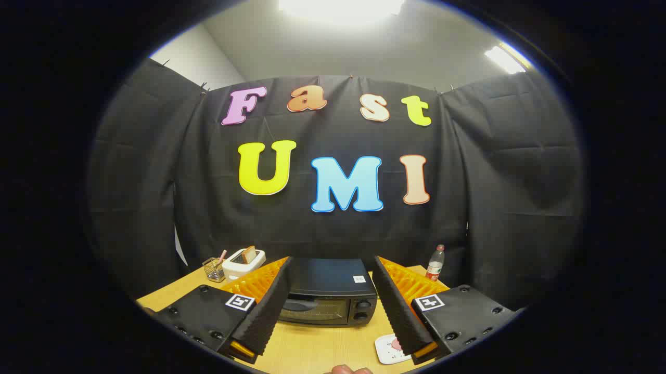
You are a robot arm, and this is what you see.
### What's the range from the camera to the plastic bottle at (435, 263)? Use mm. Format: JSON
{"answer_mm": 544}

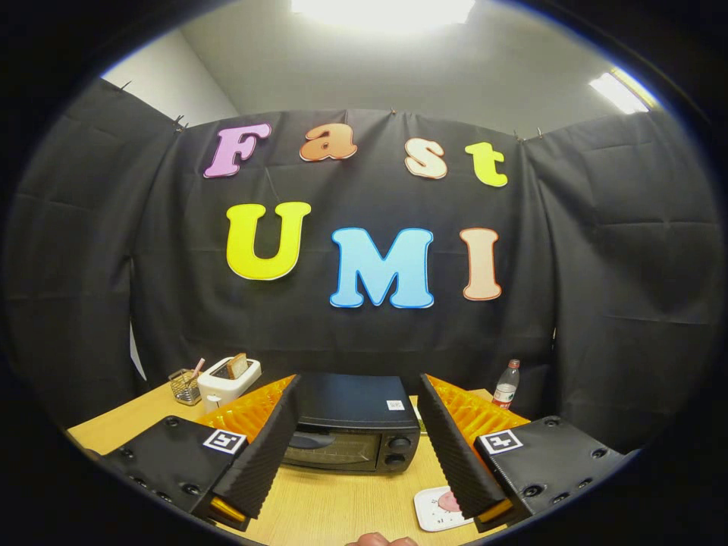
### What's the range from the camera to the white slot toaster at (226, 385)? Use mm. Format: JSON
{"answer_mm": 451}

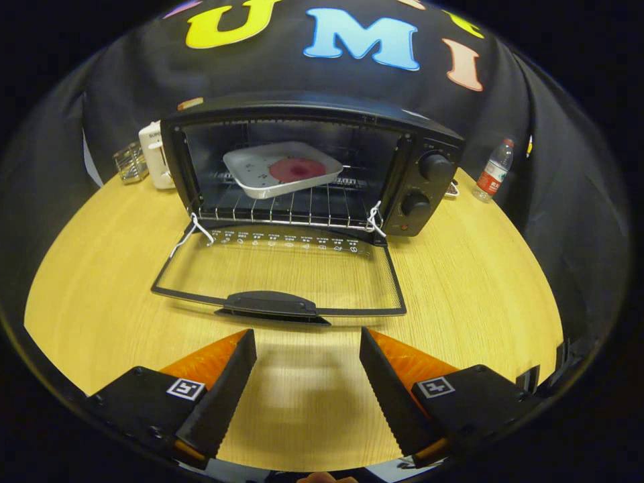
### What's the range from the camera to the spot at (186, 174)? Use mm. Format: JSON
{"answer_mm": 215}

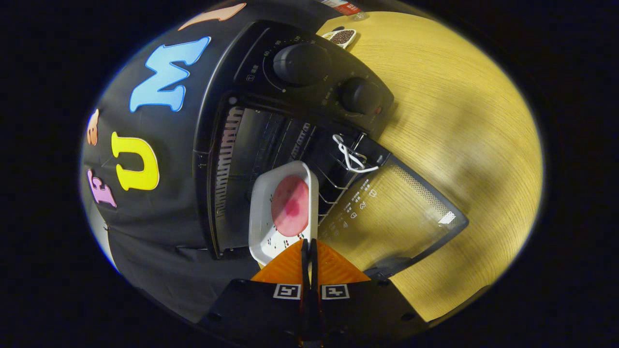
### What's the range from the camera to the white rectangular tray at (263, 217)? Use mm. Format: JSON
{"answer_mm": 230}

